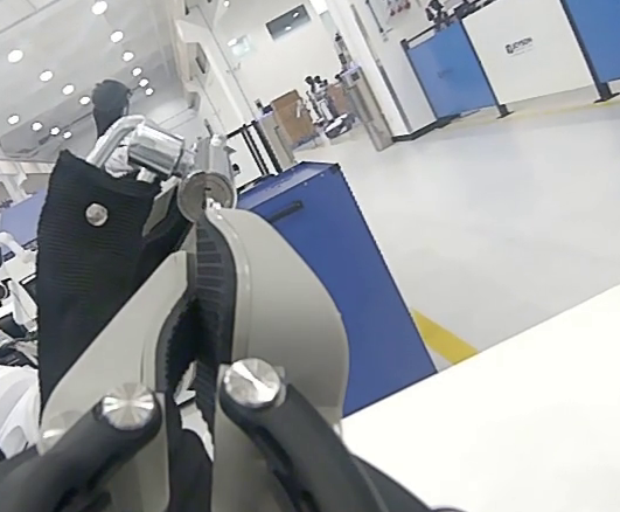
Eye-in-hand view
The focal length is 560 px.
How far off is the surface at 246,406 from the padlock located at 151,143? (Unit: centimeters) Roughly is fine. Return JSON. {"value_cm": 12}
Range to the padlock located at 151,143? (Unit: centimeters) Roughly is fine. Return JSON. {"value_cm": 18}
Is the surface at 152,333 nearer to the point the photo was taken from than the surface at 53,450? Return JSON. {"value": false}
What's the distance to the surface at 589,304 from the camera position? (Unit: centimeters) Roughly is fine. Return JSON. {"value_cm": 82}
